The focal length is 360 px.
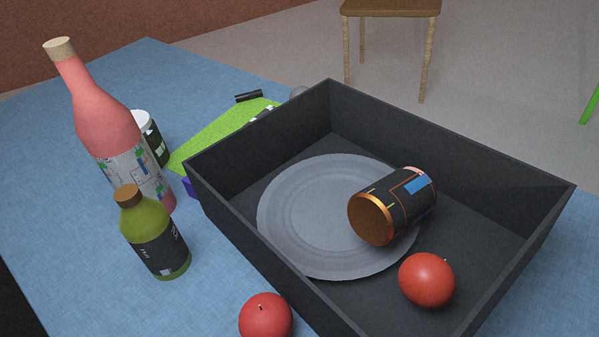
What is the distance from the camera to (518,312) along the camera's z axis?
1.411 ft

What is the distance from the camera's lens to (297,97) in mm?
610

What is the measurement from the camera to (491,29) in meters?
2.309

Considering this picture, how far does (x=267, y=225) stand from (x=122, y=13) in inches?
100.90

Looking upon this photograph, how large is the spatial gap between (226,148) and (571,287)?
49.7cm

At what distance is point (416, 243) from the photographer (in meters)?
0.511

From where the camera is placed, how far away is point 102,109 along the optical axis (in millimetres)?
469

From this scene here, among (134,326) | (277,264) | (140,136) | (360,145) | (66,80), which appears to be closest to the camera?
(277,264)

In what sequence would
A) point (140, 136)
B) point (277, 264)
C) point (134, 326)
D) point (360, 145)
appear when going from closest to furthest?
1. point (277, 264)
2. point (134, 326)
3. point (140, 136)
4. point (360, 145)

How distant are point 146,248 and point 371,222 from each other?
11.39 inches

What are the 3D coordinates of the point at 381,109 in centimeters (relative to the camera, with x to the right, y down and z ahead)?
(13.2, -9.5, 57.8)

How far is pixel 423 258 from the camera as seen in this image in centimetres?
42.1

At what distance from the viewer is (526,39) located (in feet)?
7.108

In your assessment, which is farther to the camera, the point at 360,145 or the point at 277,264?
the point at 360,145

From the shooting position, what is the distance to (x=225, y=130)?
2.528 feet

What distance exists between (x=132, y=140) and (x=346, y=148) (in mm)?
368

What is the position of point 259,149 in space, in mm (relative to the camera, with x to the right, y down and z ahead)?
(-67, -32, 607)

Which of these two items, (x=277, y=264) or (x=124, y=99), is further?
(x=124, y=99)

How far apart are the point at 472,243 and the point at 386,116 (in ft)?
0.746

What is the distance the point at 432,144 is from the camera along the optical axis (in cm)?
53.4

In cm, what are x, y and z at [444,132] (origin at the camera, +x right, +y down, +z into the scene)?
(20.4, -5.1, 50.5)

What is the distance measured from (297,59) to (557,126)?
57.50 inches
